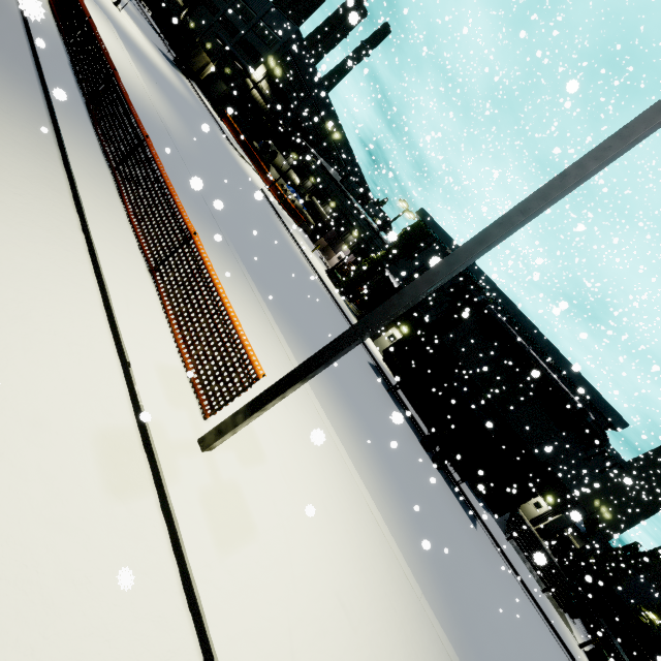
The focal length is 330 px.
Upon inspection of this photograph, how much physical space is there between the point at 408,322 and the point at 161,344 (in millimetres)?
25805

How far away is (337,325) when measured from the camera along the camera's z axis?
20.8 metres

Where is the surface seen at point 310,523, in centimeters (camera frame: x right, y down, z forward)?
(-32, 302, 518)

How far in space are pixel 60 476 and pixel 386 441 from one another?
39.0 feet

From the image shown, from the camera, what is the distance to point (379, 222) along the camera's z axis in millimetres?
11781

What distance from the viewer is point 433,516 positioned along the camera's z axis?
480 inches

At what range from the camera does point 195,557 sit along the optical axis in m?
3.26

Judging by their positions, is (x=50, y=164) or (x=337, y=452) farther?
(x=337, y=452)

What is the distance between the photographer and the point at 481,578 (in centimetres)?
1247

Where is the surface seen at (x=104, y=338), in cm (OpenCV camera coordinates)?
(-288, 10, 422)

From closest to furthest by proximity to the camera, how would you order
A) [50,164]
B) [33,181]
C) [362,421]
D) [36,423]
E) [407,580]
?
1. [36,423]
2. [33,181]
3. [50,164]
4. [407,580]
5. [362,421]

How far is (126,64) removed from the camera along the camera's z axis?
15.2 metres

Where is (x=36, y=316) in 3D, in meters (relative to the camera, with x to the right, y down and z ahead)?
(-3.20, -0.15, 3.60)

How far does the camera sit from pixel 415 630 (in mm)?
5809

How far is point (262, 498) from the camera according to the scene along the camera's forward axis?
4.60 m

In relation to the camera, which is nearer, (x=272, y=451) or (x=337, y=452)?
(x=272, y=451)

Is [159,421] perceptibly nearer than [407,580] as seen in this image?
Yes

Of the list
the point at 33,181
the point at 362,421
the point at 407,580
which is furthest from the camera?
the point at 362,421

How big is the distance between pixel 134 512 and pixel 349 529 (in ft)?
13.5

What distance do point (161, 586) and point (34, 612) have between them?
97 cm

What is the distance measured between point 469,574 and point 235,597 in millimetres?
11520

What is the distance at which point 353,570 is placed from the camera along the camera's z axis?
5.36 meters

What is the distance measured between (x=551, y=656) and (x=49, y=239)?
2209cm
